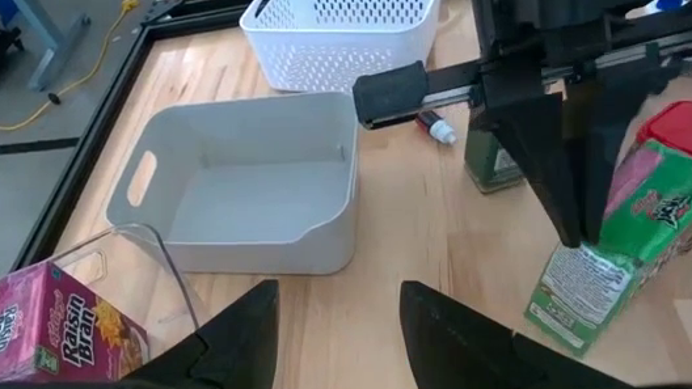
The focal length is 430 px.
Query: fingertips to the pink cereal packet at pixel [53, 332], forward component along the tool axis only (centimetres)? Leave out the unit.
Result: 10.7
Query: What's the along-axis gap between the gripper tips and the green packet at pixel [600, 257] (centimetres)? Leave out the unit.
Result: 8.3
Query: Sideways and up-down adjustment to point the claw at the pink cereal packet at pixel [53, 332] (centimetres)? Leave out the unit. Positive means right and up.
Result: (-15.2, -8.1)
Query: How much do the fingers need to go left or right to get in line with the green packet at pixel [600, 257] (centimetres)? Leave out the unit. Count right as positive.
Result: 12.7
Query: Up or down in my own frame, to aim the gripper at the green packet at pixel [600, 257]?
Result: down
